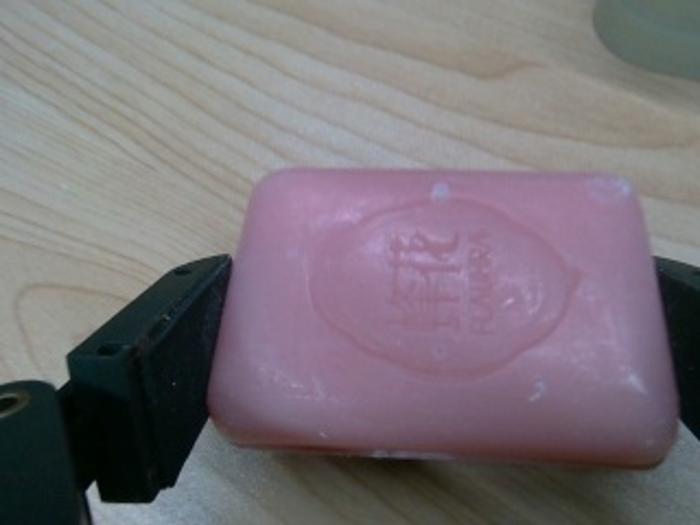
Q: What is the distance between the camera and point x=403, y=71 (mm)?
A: 138
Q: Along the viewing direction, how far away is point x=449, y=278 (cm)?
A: 7
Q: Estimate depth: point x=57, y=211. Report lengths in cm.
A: 13
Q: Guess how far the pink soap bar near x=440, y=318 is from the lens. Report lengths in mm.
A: 72
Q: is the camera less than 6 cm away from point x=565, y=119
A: no
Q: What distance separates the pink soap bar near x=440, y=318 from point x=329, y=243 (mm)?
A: 22
